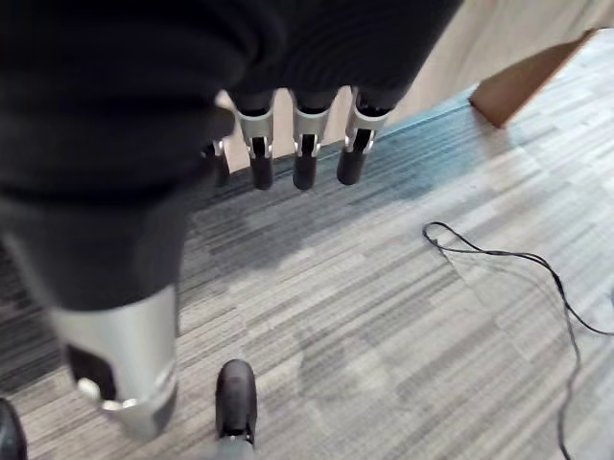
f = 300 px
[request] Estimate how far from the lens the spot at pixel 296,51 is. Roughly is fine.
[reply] 7 cm.
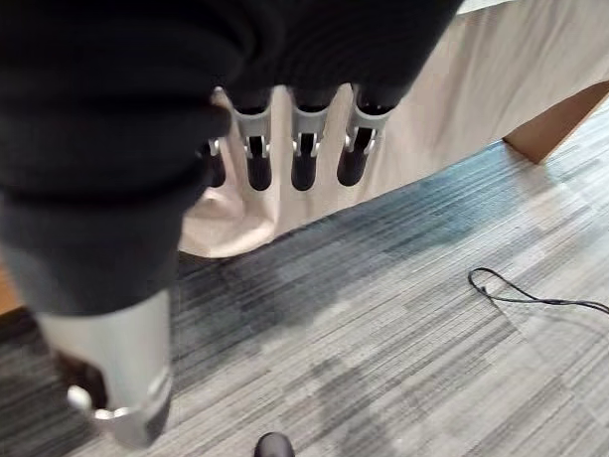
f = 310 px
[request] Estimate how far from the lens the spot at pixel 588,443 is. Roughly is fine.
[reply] 54 cm.
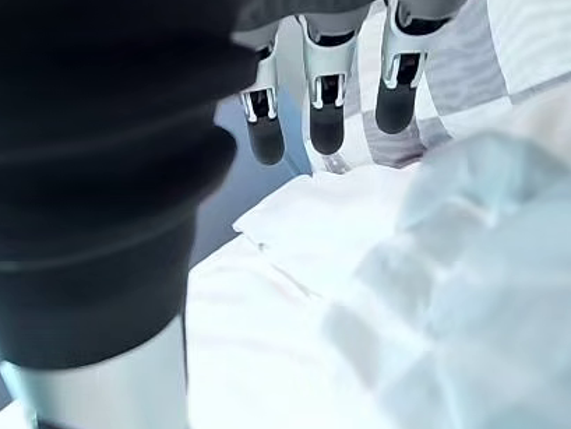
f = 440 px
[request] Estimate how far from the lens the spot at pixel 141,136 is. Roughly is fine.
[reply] 6 cm.
